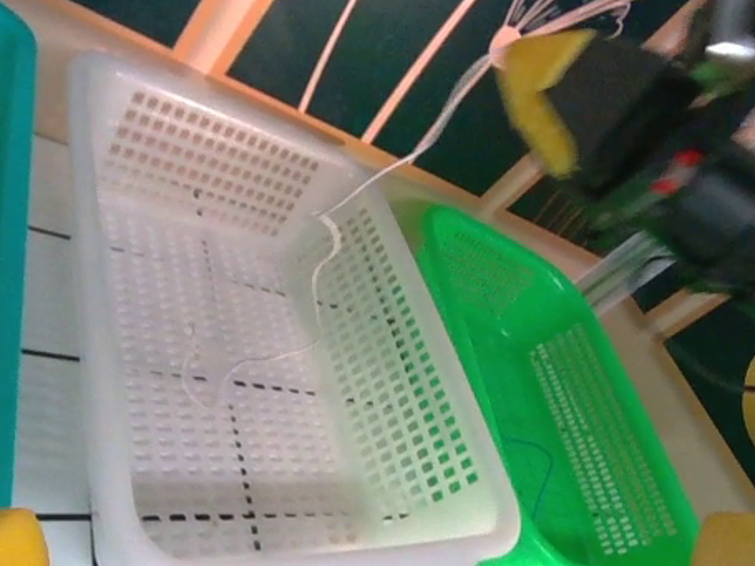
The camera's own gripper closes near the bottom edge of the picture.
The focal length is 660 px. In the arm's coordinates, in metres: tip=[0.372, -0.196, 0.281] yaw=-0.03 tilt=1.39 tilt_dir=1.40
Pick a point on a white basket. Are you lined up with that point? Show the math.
White basket: at (340, 467)
Where the gripper would land if it went straight down: below the picture
Gap right in the picture ≈ 0.180 m
Gap up in the picture ≈ 0.242 m
Picture right, in the arm's axes = (cos(yaw), sin(yaw)) = (cos(-0.03), sin(-0.03)) = (1.000, -0.030)
Picture up, in the arm's axes = (-sin(yaw), cos(yaw)) = (0.030, 1.000)
Move = gap right × picture right + gap up × picture up = 0.180 × (1.000, -0.030) + 0.242 × (0.030, 1.000) = (0.187, 0.237) m
New position = tip + move = (0.372, -0.196) + (0.187, 0.237) = (0.559, 0.041) m
Distance to move = √(0.187² + 0.237²) = 0.302 m
Lined up (within 0.02 m)? 0.302 ≥ 0.02, so no
